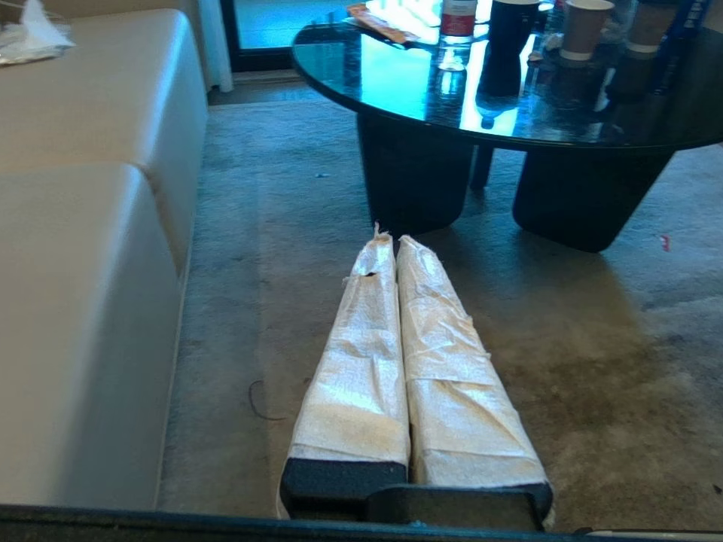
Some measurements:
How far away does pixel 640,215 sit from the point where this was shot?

The camera is 53.4 inches from pixel 640,215.

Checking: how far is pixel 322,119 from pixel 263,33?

Just about 29.2 inches.

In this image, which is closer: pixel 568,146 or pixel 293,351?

The nearer one is pixel 568,146.

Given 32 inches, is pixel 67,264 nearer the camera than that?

Yes

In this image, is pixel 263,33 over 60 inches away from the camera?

Yes

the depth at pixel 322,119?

Depth: 70.9 inches.

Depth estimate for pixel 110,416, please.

Looks like 17.4 inches.

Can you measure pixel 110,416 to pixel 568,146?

approx 26.3 inches

